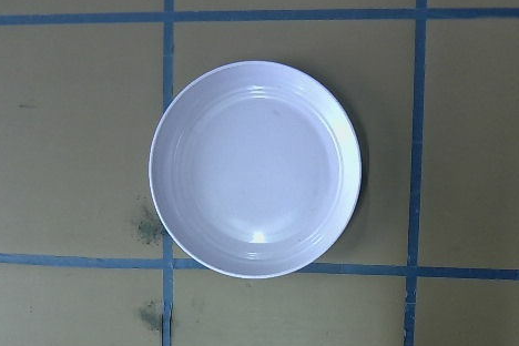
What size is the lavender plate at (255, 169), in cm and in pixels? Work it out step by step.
Actual size ≈ 20.1 cm
Edges: (255, 61), (255, 278)
Apparent size = 278 - 61 = 217 px
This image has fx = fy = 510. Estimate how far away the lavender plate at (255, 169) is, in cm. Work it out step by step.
Distance from the camera = focal length * actual size / apparent size = 510 * 20.1 / 217 = 47.2 cm
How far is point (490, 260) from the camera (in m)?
0.485
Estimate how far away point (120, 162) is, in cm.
51.4
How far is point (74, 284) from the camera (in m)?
0.528
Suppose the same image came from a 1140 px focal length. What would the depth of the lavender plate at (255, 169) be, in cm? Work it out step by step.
Distance from the camera = focal length * actual size / apparent size = 1140 * 20.1 / 217 = 105.6 cm
